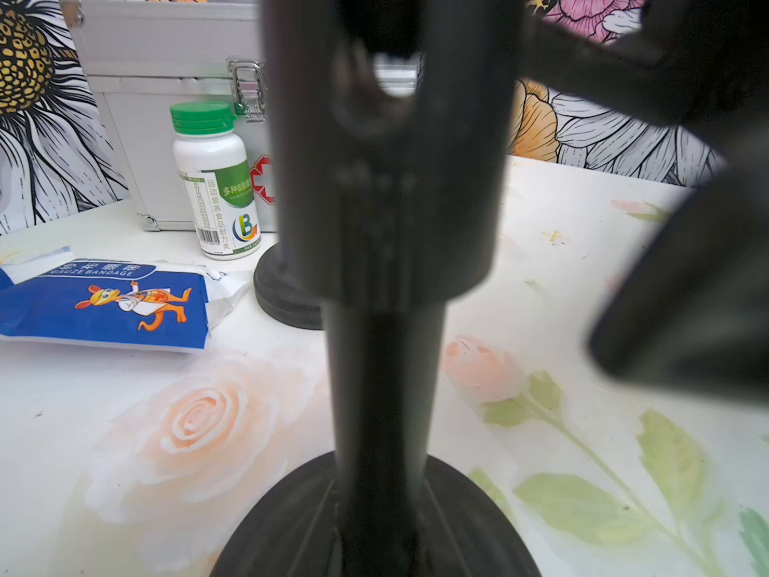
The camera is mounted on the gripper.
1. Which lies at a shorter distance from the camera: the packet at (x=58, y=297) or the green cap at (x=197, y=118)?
The packet
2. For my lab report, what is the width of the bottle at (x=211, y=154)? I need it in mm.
50 mm
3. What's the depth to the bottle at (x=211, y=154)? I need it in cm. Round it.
25 cm
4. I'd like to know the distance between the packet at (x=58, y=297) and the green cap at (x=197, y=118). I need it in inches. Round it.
6 in
